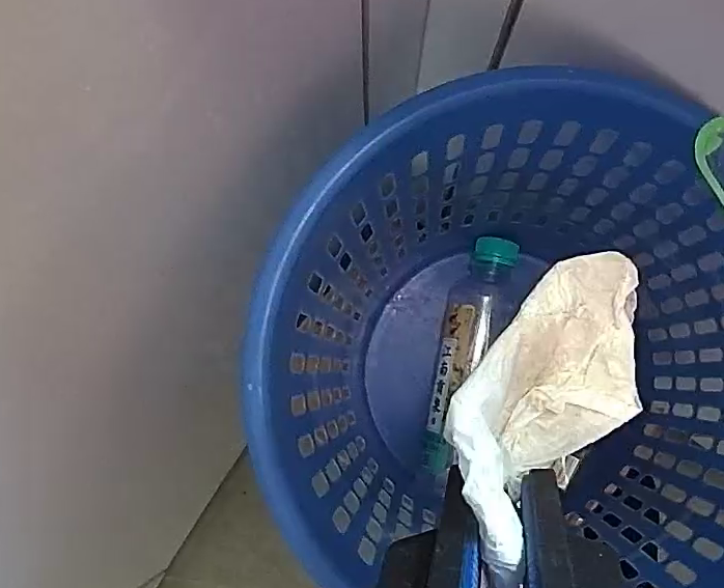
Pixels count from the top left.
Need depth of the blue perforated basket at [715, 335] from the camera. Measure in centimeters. 28.5cm
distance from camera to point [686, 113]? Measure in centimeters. 21.2cm
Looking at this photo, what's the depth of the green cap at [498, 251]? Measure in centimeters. 39.9cm
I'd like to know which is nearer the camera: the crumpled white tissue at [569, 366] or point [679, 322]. the crumpled white tissue at [569, 366]
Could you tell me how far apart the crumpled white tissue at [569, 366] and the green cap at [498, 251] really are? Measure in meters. 0.296m
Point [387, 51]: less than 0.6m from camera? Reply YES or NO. YES
